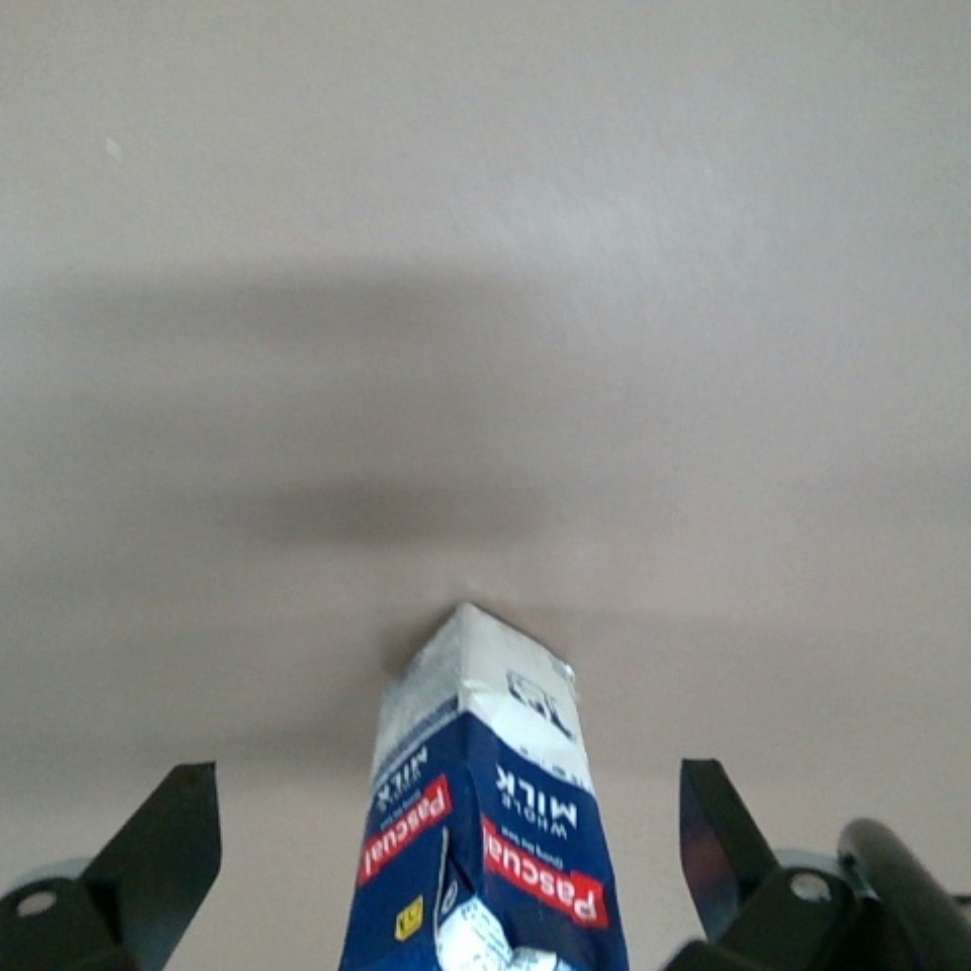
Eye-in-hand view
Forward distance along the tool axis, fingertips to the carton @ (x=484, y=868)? 2.6in or so.
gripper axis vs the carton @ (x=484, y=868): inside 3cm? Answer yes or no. No
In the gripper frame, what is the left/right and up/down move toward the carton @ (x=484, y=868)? Shift 0.3in to the right and 2.5in down.
